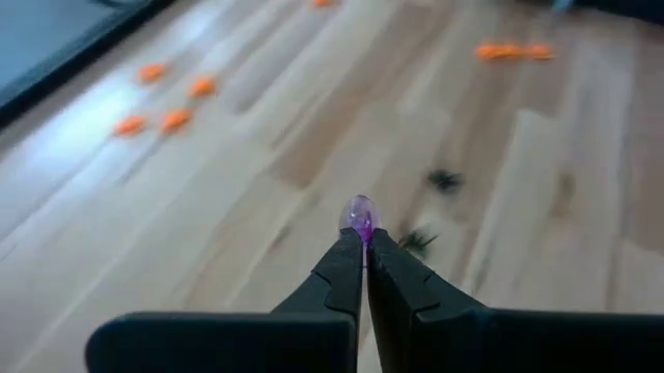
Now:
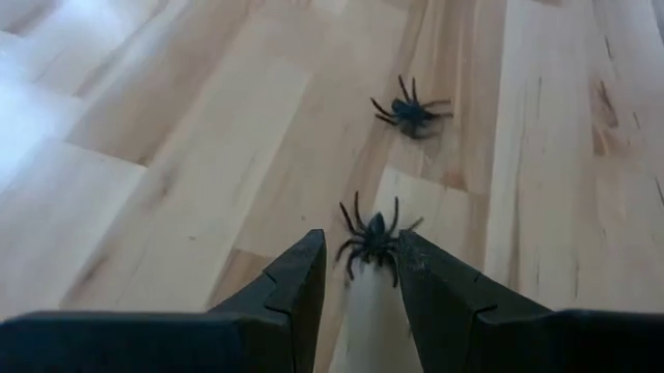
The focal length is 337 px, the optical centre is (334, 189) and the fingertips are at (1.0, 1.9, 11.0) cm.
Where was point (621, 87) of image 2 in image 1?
[582, 179]
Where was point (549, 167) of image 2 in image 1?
[518, 219]
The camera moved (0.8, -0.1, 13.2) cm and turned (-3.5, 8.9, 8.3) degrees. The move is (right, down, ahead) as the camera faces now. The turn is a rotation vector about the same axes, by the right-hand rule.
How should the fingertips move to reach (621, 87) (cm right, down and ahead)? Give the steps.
In image 1: (582, 179)
Lens distortion: small
Corrected for the turn = (582, 179) rotated by (3.5, -8.9, -8.3) degrees = (505, 131)
Disparity in x = 505 - 621 = -116 px
Pixels from centre = 505 - 334 = 171 px
Depth = (focal length × move right - pixels from centre × move ahead) / disparity = (337 × 0.8 - 171 × 13.2) / (-116) = (269.6 - 2257.2) / (-116) = -1987.6 / (-116) = 17.1 cm
Right of the camera ≈ 14.8 cm
Down from the camera ≈ -5.3 cm
From the fingertips = (right, down, depth) - fingertips = (14.8, -5.3, 17.1) - (1.0, 1.9, 11.0) = (13.8, -7.2, 6.1) cm
Between the fingers? no
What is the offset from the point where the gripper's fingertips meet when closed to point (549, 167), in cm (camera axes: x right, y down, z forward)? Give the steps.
In image 1: (518, 219)
Lens distortion: small
Corrected for the turn = (518, 219) rotated by (3.5, -8.9, -8.3) degrees = (456, 176)
Disparity in x = 456 - 549 = -93 px
Pixels from centre = 456 - 334 = 122 px
Depth = (focal length × move right - pixels from centre × move ahead) / disparity = (337 × 0.8 - 122 × 13.2) / (-93) = (269.6 - 1610.4) / (-93) = -1340.8 / (-93) = 14.4 cm
Right of the camera = (x - centre x) × depth / focal length = (549 - 334) × 14.4 / 337 = 9.2 cm
Down from the camera = (y - centre y) × depth / focal length = (167 - 189) × 14.4 / 337 = -0.9 cm
From the fingertips = (right, down, depth) - fingertips = (9.2, -0.9, 14.4) - (1.0, 1.9, 11.0) = (8.2, -2.8, 3.4) cm
Between the fingers? no
